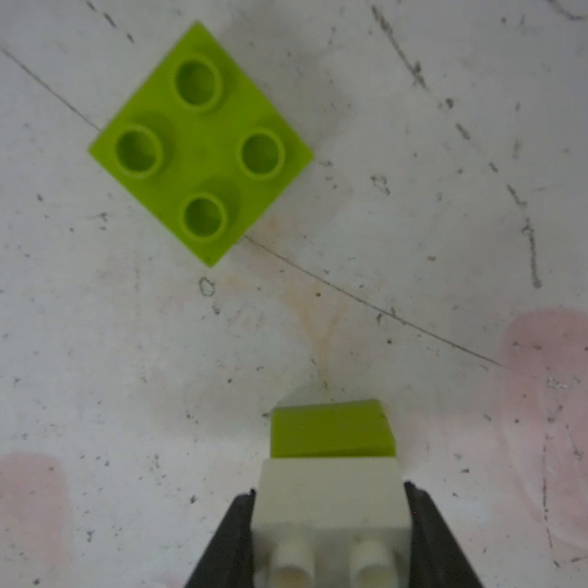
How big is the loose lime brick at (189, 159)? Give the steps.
True size: about 3.2 cm
Edges: (145, 206), (258, 88)
Apparent size = sqrt((258 - 145)^2 + (206 - 88)^2) = 163 px
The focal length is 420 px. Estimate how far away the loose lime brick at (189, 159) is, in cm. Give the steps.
Depth = focal length * true size / apparent size = 420 * 3.2 / 163 = 8.2 cm
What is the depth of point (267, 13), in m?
0.094
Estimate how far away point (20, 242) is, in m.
0.101
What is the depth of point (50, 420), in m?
0.113
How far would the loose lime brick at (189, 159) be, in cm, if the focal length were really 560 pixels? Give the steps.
Depth = focal length * true size / apparent size = 560 * 3.2 / 163 = 11.0 cm
